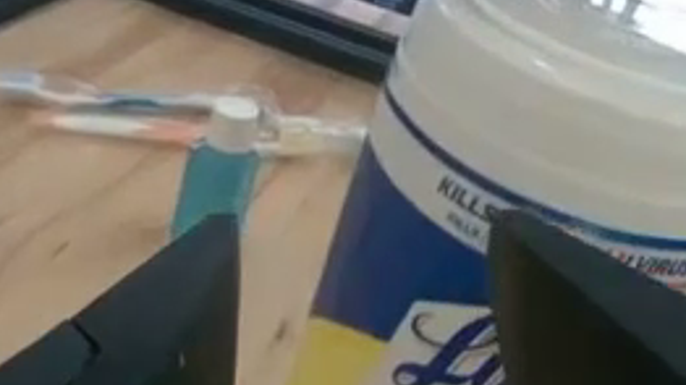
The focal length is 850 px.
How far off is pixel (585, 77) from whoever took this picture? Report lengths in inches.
7.8 in.
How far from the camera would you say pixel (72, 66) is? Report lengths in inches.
22.8 in.
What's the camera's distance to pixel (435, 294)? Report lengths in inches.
9.0 in.
